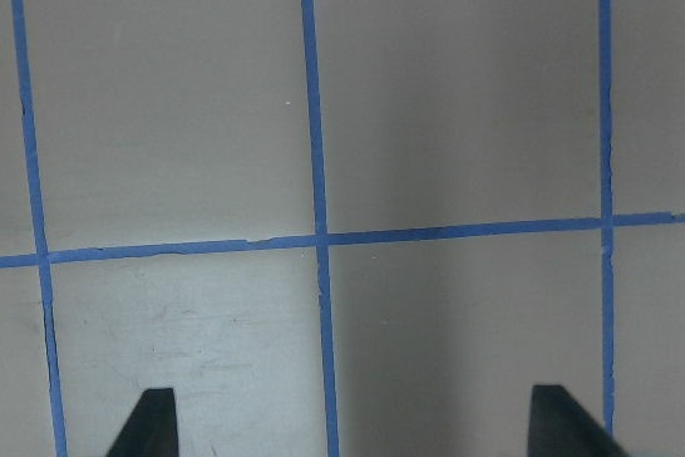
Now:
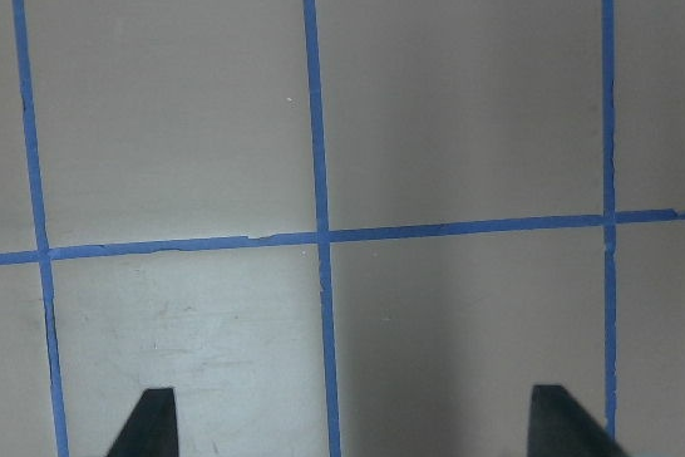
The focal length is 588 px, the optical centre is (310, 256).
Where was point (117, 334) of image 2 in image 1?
[116, 337]
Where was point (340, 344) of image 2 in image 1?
[339, 347]
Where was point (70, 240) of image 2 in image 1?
[69, 243]
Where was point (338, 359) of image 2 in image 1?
[336, 362]
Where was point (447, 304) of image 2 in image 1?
[445, 307]
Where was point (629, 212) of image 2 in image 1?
[626, 215]
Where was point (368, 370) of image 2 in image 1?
[366, 373]
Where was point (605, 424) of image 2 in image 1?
[603, 426]
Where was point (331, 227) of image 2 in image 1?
[330, 230]
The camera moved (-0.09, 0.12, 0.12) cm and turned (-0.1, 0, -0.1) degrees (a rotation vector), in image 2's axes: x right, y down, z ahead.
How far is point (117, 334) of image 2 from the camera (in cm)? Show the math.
Match in image 1: (116, 337)
Lens distortion: small
Corrected for the turn = (116, 337) rotated by (0.1, 0, 0.1) degrees = (116, 336)
Parallax in y = 336 - 334 = 2 px, too small to triangulate
Depth: about 50.5 cm
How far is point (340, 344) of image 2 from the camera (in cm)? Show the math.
Match in image 1: (339, 347)
Lens distortion: small
Corrected for the turn = (339, 347) rotated by (0.1, 0, 0.1) degrees = (339, 346)
Parallax in y = 346 - 344 = 2 px, too small to triangulate
Depth: about 50.3 cm
